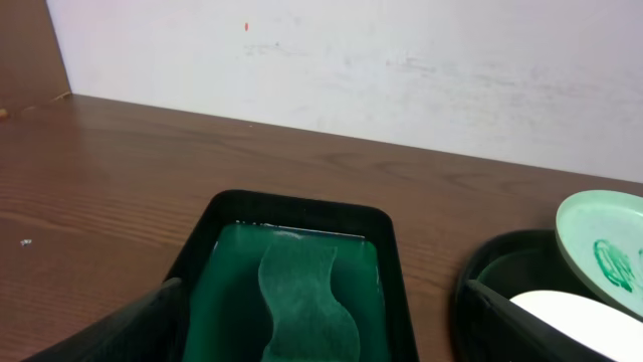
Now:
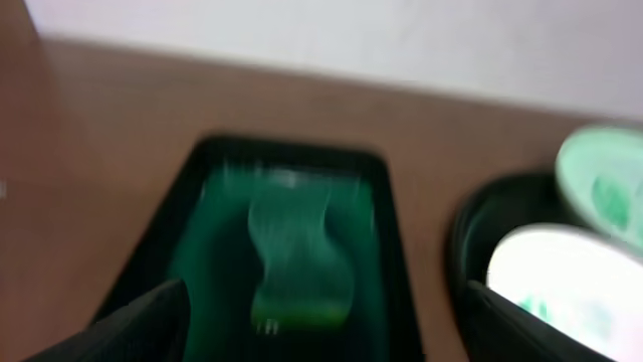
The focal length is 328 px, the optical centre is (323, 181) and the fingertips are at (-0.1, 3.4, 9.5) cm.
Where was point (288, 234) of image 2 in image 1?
[297, 288]
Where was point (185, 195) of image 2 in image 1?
[200, 249]
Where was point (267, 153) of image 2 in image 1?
[279, 209]
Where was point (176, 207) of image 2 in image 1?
[191, 262]
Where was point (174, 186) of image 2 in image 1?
[190, 241]
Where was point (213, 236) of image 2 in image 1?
[224, 292]
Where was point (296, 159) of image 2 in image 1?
[305, 217]
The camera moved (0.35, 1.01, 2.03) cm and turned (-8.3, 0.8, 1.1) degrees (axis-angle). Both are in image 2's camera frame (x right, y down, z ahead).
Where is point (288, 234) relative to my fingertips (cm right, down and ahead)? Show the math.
In image 1: (297, 288)
Lens distortion: small
With the camera's turn undone = (297, 288) rotated by (8.3, -0.8, -1.1) degrees = (295, 238)
Disparity in x = 295 − 288 = 7 px, too small to triangulate
Depth ≈ 28.7 cm
Right of the camera = (x − centre x) × depth ÷ focal length = (288 − 323) × 28.7 ÷ 328 = -3.1 cm
Down from the camera = (y − centre y) × depth ÷ focal length = (234 − 181) × 28.7 ÷ 328 = 4.6 cm
Offset = (right, down, depth) − fingertips = (-3.1, 4.6, 28.7) − (-0.1, 3.4, 9.5) = (-3.0, 1.2, 19.2) cm
Between the fingers? no
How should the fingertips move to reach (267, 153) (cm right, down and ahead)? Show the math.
In image 1: (279, 209)
Lens distortion: small
With the camera's turn undone = (279, 209) rotated by (8.3, -0.8, -1.1) degrees = (275, 162)
Disparity in y = 162 − 153 = 9 px, too small to triangulate
Depth ≈ 34.7 cm
Right of the camera = (x − centre x) × depth ÷ focal length = (267 − 323) × 34.7 ÷ 328 = -5.9 cm
Down from the camera = (y − centre y) × depth ÷ focal length = (153 − 181) × 34.7 ÷ 328 = -3.0 cm
Offset = (right, down, depth) − fingertips = (-5.9, -3.0, 34.7) − (-0.1, 3.4, 9.5) = (-5.8, -6.4, 25.2) cm
Between the fingers? no
